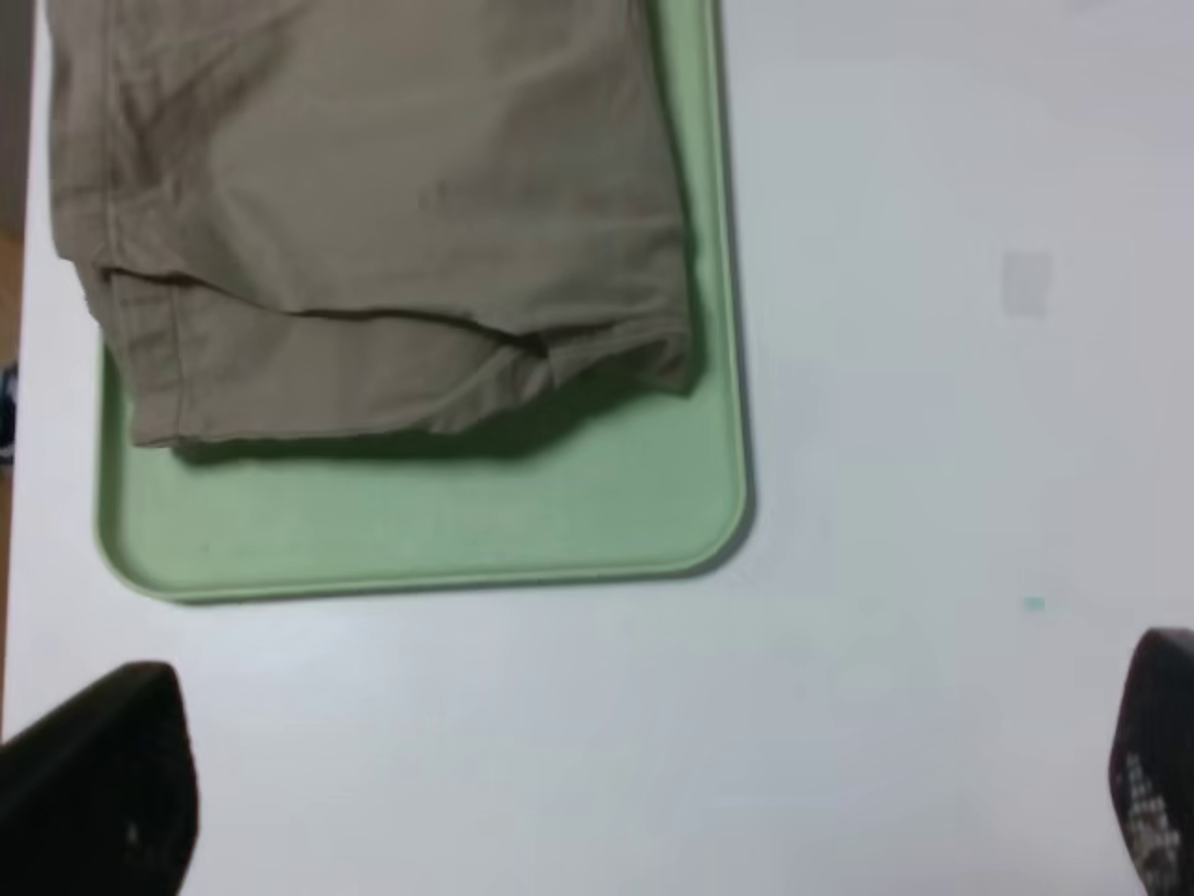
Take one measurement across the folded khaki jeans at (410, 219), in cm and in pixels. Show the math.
Real size ≈ 23.6 cm
Endpoints: (53, 223), (681, 217)
Apparent size = sqrt((681 - 53)^2 + (223 - 217)^2) = 628 px
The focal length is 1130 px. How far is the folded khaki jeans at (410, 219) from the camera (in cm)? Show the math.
Distance = focal length * real size / apparent size = 1130 * 23.6 / 628 = 42.5 cm
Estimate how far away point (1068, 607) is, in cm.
45.0
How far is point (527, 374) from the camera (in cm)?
42.4
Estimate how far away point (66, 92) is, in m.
0.435
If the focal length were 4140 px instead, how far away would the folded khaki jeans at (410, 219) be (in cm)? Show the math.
Distance = focal length * real size / apparent size = 4140 * 23.6 / 628 = 155.6 cm
